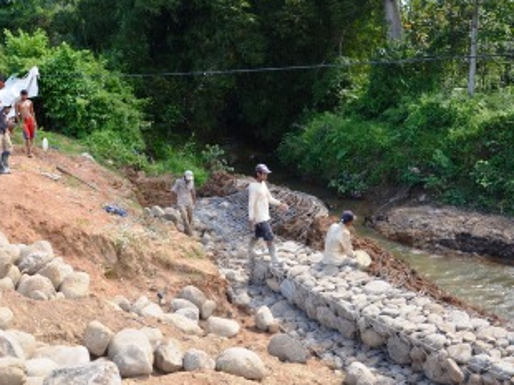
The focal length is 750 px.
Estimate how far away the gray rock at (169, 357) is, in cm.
747.3
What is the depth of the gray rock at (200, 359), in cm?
760.2
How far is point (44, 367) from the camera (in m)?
6.46
